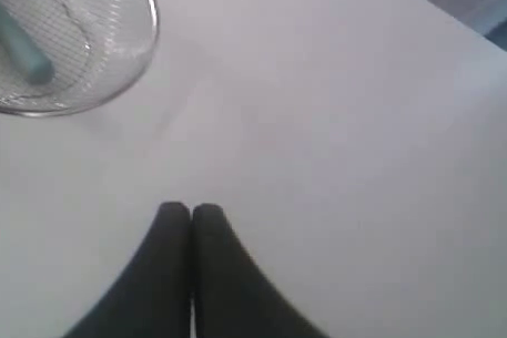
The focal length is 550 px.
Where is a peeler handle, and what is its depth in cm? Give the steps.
Position in the image: (28, 57)
Opposite edges: (3, 46), (24, 28)
Apparent span = √((24 - 3)² + (46 - 28)²) = 28 px
True span ≈ 2.1 cm
Distance = focal length × true span / apparent span = 550 × 2.1 / 28 = 41.2 cm
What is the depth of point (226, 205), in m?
0.445
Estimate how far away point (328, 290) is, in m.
0.436
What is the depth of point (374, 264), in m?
0.463
